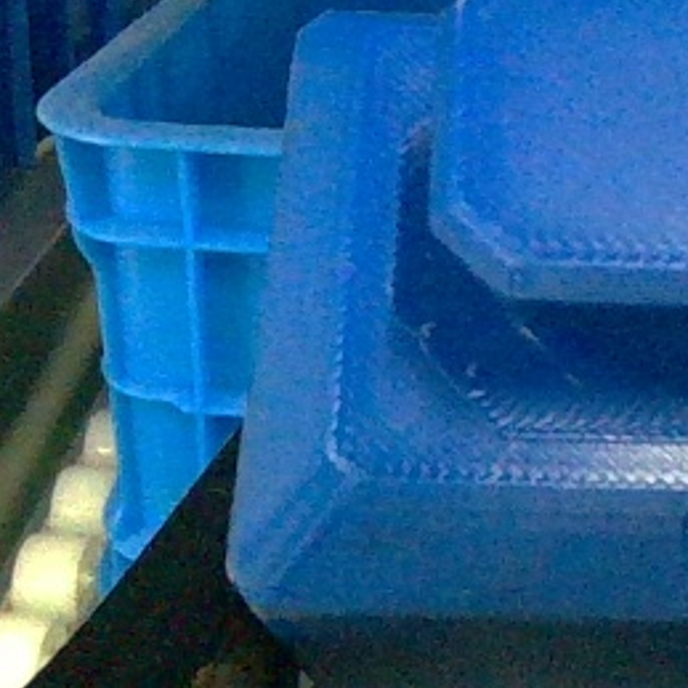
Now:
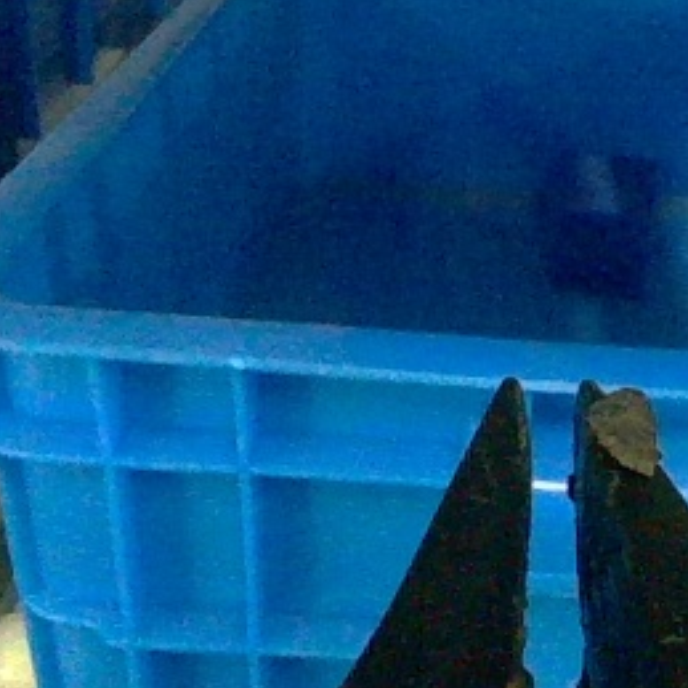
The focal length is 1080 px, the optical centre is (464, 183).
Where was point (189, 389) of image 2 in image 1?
[253, 186]
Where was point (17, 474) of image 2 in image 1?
[112, 261]
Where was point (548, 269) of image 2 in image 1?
hidden
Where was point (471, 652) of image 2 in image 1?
on the gripper
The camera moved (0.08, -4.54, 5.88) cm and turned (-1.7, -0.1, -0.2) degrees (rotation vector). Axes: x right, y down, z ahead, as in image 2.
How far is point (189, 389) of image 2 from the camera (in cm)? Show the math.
Same point in image 1: (253, 186)
Lens distortion: small
With the camera's turn undone = (253, 186) rotated by (1.7, 0.1, 0.2) degrees = (255, 153)
Parallax in y = 153 - 389 = -236 px
Pixels from centre = 153 - 183 = -30 px
Depth = (focal length * move down - pixels from centre * move ahead) / parallax = (1080 * (-4.54) - (-30) * 5.88) / (-236) = (-4903.2 - (-176.4)) / (-236) = -4726.8 / (-236) = 20.0 cm
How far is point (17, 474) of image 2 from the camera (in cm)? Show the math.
Same point in image 1: (112, 261)
Lens distortion: small
With the camera's turn undone = (112, 261) rotated by (1.7, 0.1, 0.2) degrees = (114, 228)
Parallax in y = 228 - 474 = -246 px
Pixels from centre = 228 - 183 = 45 px
Depth = (focal length * move down - pixels from centre * move ahead) / parallax = (1080 * (-4.54) - 45 * 5.88) / (-246) = (-4903.2 - 264.6) / (-246) = -5167.8 / (-246) = 21.0 cm
